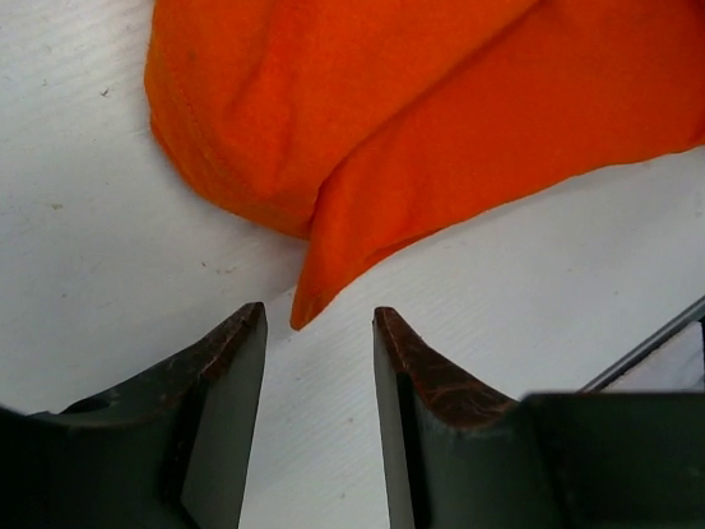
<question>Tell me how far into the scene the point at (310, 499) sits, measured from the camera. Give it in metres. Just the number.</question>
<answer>0.216</answer>
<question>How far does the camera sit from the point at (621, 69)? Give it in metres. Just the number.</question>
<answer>0.197</answer>
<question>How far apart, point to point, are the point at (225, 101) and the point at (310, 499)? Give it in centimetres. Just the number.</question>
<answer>17.0</answer>
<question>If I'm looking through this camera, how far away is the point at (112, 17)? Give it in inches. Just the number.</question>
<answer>5.6</answer>
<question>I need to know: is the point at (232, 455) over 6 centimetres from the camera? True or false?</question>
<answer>True</answer>
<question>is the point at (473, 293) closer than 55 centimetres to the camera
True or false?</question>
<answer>True</answer>
